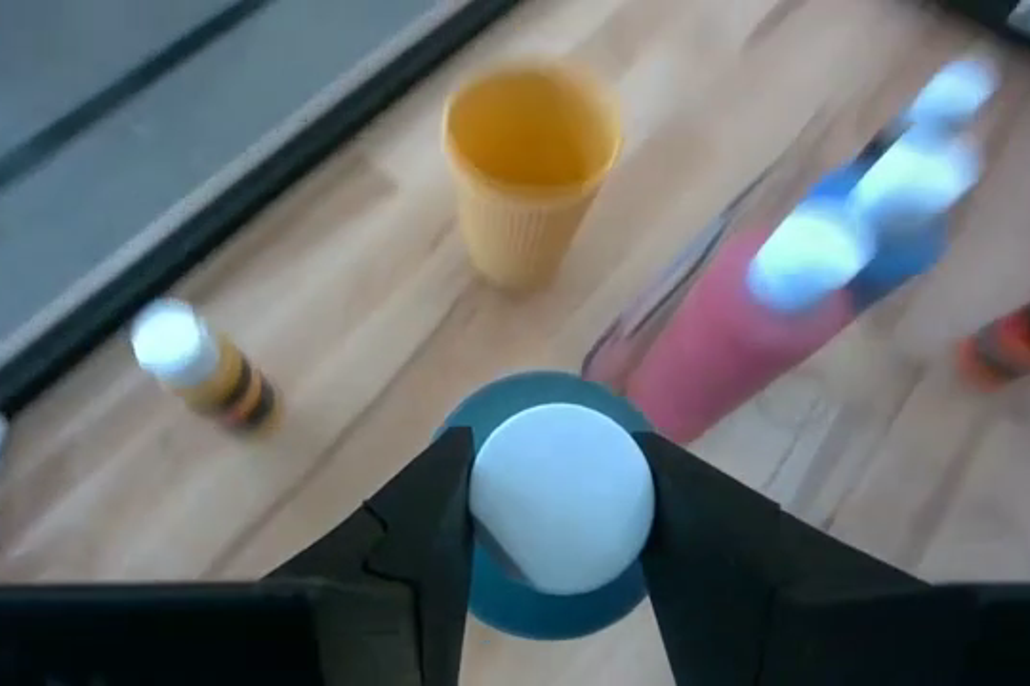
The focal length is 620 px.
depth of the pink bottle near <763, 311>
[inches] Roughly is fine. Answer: about 8 in
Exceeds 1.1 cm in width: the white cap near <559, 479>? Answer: yes
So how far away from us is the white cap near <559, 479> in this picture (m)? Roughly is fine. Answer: about 0.09 m
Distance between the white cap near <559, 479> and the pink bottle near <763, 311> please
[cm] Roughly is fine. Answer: about 15 cm
